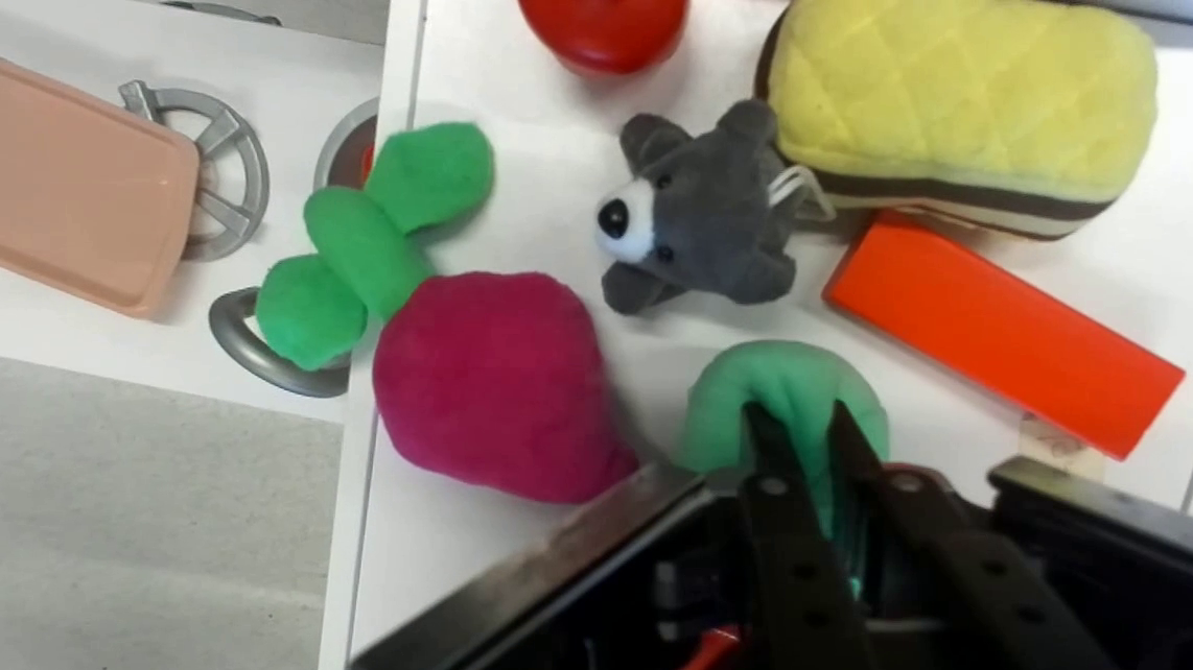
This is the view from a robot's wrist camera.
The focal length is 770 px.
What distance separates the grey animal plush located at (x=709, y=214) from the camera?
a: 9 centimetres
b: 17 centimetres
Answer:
b
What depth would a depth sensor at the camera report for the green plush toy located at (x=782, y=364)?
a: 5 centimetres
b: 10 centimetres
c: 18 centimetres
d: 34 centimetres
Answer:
c
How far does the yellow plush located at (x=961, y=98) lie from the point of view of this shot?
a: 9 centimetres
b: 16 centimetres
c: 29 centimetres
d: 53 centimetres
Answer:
b
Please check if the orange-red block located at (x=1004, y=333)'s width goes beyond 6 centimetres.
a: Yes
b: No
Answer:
b
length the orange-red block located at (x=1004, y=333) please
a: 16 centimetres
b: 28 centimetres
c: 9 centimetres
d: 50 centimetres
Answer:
c
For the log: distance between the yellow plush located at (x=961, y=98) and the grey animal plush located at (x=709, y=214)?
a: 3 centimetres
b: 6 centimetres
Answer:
b
